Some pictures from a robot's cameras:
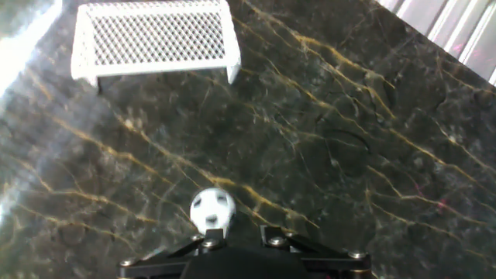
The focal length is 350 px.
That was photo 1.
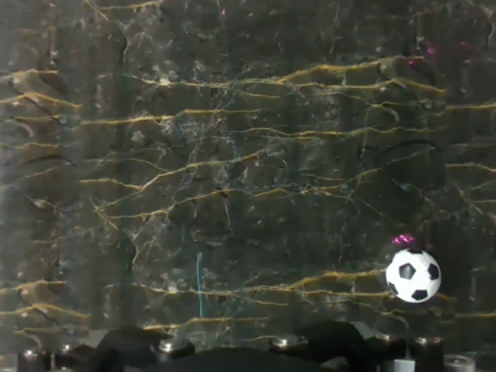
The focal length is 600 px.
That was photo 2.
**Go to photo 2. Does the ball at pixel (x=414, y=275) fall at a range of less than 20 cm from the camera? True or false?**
False

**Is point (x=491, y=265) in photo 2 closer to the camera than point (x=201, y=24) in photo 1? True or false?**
False

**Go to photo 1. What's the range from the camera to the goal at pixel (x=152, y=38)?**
~29.2 cm

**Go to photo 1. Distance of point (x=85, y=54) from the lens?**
~24.6 cm

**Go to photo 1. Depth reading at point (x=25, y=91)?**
~27.6 cm

